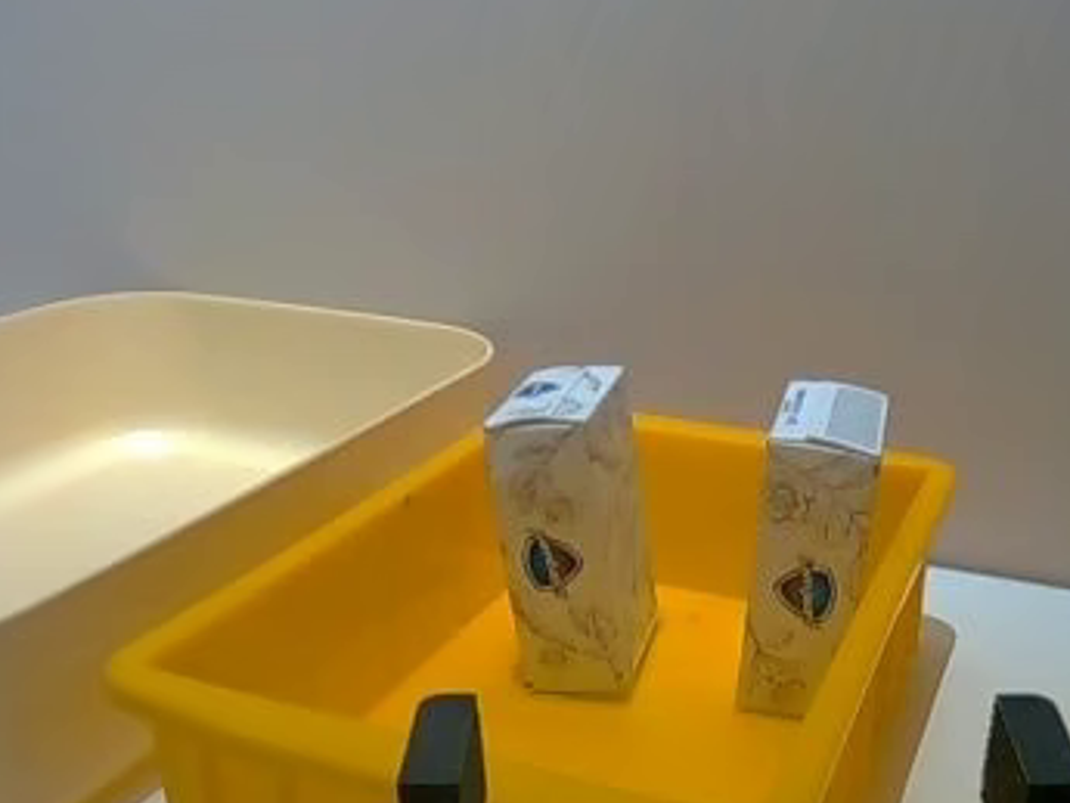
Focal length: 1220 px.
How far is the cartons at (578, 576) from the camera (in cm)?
41.2
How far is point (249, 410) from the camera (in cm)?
63.2
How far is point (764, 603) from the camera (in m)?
0.39
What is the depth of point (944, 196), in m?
0.48
